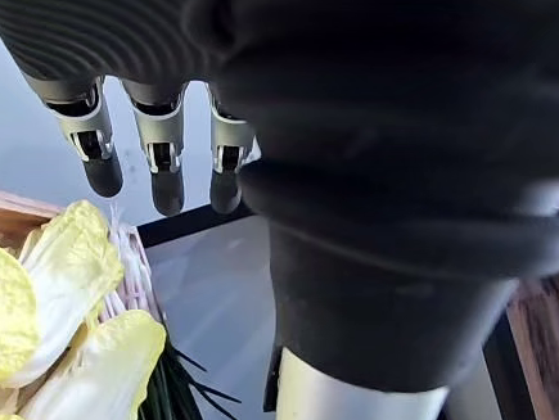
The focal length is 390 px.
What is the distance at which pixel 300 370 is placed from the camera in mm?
77

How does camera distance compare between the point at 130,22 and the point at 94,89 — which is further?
the point at 94,89

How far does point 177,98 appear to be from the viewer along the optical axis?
0.151 metres

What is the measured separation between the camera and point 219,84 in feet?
0.221

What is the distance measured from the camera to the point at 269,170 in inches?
2.61

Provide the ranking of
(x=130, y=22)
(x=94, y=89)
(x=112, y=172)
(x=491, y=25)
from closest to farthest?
(x=491, y=25) < (x=130, y=22) < (x=94, y=89) < (x=112, y=172)

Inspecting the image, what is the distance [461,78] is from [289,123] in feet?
0.073

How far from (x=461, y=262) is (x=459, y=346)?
0.019 m

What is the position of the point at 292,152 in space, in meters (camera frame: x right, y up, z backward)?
(0.002, 0.009, -0.063)

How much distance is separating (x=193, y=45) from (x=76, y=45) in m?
0.027

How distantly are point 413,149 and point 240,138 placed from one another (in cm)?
11.1

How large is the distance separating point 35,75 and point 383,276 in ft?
0.295

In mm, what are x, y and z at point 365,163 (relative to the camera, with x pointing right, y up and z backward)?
(12, 6, -58)

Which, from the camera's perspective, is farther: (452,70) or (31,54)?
(31,54)

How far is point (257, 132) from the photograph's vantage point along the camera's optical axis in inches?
2.67

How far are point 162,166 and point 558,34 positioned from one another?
164mm

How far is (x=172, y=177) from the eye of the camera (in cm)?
19.1

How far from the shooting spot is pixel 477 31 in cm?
4.8

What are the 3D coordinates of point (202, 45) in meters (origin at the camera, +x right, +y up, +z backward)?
(-0.013, 0.026, -0.065)

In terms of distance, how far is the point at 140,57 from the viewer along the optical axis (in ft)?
0.251

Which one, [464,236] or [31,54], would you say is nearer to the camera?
[464,236]

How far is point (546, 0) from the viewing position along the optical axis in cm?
4.6

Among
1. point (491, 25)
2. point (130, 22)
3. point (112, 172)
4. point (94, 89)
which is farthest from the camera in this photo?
point (112, 172)
